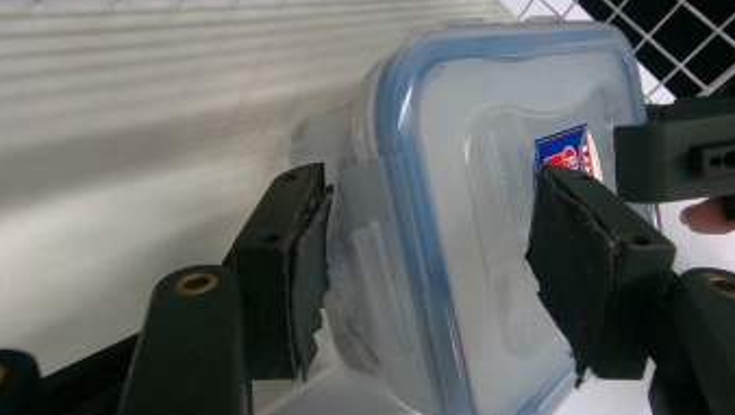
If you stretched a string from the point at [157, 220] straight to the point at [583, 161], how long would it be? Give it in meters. about 0.124 m
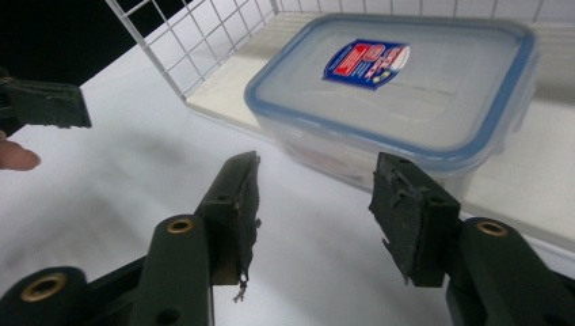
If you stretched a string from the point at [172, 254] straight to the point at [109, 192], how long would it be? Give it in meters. about 0.231 m
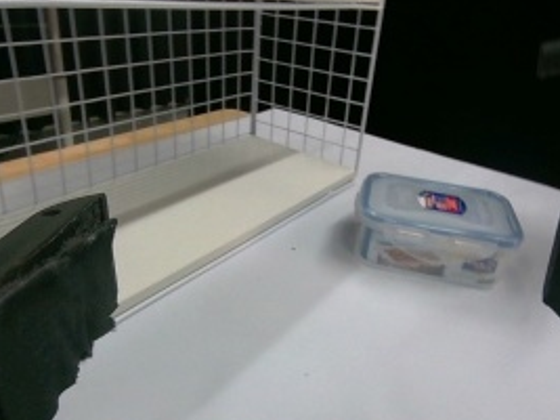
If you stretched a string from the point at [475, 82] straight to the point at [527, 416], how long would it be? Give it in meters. about 0.596 m
